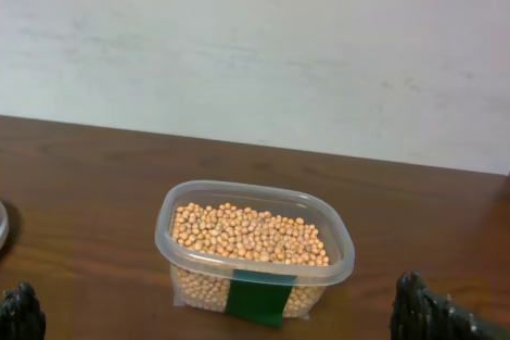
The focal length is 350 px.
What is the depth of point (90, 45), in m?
0.544
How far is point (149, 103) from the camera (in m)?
0.596
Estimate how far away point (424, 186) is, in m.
0.577
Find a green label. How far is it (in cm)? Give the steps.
Pixel: (257, 299)
Edge pixels: (230, 288), (286, 302)
Size in the image = sqrt((286 - 230)^2 + (302 - 288)^2) = 58 px
True size: about 4.6 cm
Depth = focal length * true size / size in the image = 350 * 4.6 / 58 = 27.8 cm
